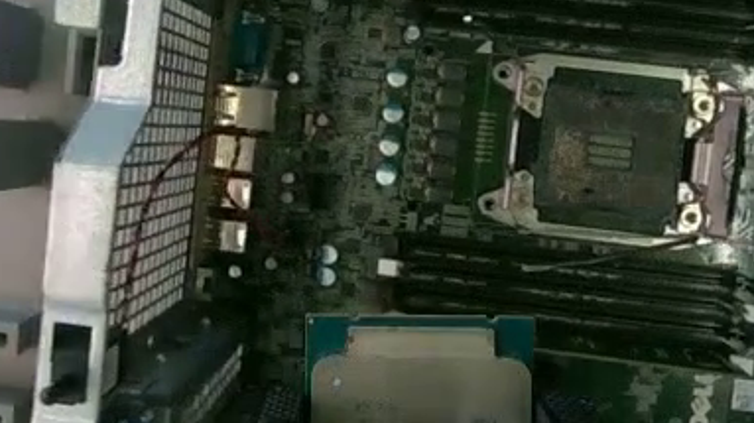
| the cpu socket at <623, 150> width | 9.3 centimetres |
